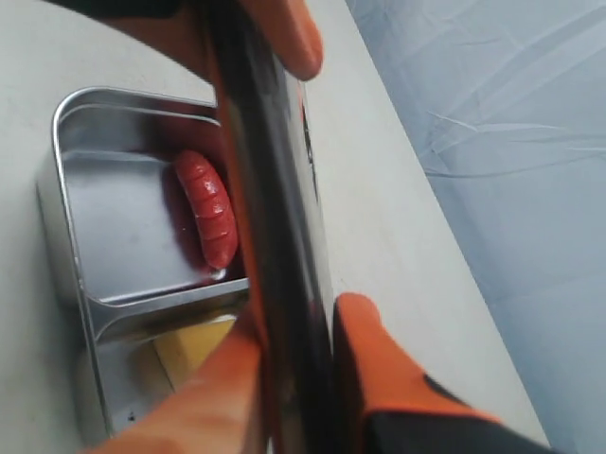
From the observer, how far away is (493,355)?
61.4cm

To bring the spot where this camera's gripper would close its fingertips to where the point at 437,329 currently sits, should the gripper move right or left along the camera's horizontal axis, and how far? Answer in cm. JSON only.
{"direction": "right", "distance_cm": 15.6}

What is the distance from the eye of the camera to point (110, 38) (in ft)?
1.237

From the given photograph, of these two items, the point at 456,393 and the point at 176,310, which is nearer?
the point at 176,310

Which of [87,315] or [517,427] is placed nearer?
[87,315]

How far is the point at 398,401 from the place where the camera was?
0.234 feet

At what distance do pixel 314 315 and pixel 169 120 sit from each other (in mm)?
273

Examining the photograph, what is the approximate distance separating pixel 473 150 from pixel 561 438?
0.427 m

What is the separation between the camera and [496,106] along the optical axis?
64.7 cm

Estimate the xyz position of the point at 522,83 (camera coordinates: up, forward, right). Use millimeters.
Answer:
(162, 620, 290)

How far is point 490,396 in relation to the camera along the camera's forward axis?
1.872 ft

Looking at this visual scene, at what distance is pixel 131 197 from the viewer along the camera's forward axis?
1.096ft

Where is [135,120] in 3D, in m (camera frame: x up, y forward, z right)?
(0.058, 0.315, -0.112)

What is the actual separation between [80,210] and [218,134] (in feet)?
0.366

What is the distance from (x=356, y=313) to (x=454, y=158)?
0.642m

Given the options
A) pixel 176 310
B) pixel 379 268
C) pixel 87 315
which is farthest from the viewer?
pixel 379 268

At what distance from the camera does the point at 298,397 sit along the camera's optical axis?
8.4cm

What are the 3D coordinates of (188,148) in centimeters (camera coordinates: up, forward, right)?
(4.5, 36.6, -8.9)

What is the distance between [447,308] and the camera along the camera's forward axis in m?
0.580

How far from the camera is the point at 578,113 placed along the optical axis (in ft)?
1.916

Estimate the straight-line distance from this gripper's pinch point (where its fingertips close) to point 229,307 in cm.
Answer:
21.6

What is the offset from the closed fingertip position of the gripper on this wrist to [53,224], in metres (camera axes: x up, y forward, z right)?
(0.024, 0.148, -0.143)

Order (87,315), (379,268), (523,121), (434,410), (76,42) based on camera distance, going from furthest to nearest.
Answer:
1. (523,121)
2. (379,268)
3. (76,42)
4. (87,315)
5. (434,410)

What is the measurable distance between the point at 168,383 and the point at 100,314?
3.43 inches

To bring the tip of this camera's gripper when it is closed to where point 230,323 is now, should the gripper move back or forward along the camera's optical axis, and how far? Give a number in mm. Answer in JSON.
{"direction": "forward", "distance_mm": 188}

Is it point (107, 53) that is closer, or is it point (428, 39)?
point (107, 53)

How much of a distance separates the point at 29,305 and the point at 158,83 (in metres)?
0.208
